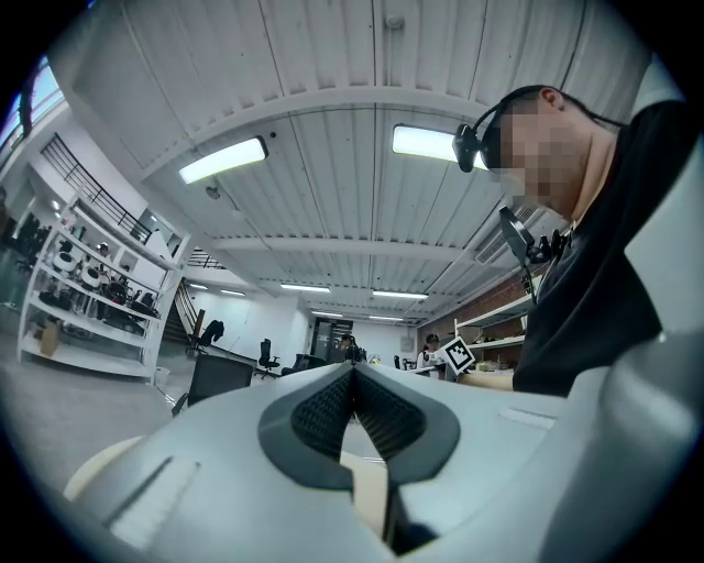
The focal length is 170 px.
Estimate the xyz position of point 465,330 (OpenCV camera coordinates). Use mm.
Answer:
(2470, 1078, 3062)

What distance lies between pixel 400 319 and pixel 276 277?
378.7 centimetres

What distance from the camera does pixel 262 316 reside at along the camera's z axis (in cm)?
454.6

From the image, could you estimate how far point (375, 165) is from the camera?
4.681ft

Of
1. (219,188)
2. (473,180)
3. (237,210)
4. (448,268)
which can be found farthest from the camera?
(448,268)

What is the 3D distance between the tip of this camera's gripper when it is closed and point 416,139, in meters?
1.313

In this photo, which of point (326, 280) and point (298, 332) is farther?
point (298, 332)

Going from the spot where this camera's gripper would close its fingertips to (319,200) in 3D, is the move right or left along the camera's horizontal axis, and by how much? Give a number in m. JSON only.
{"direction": "left", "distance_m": 0.399}

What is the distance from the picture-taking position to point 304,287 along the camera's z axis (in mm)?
3674

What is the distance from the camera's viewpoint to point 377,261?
10.151ft

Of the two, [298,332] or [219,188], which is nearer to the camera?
[219,188]

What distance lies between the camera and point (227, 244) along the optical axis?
283.6 centimetres

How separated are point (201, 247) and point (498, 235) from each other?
511.4 cm

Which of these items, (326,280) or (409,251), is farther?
(326,280)

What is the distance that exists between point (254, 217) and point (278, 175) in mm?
976

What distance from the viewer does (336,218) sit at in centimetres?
218.2

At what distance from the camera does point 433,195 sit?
1.619 meters

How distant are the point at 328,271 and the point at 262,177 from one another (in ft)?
7.759

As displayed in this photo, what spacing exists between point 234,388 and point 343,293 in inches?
140.79

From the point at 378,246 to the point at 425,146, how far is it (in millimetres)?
1647

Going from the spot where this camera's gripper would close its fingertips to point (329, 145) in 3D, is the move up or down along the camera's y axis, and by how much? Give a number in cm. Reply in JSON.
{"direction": "up", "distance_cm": 131.0}

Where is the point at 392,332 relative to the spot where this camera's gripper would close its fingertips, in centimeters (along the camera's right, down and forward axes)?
(127.4, 157.3, 481.9)

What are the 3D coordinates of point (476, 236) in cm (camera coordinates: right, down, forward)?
(180.8, -62.6, 200.2)

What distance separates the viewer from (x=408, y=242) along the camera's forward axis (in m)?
2.446

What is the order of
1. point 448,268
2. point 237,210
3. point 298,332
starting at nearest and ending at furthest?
point 237,210
point 448,268
point 298,332

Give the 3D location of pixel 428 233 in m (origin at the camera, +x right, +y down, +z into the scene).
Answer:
(1.113, -0.673, 2.200)

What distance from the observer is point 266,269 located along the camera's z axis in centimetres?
404.6
